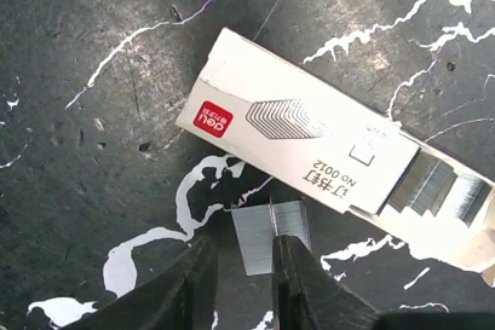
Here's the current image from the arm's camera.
How far to the side of the end effector does the small white cardboard staple box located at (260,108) lie in centimeters? 0.6 right
In gripper-forward terms, how far away is the small white cardboard staple box from the tips in centimeters? 1.1
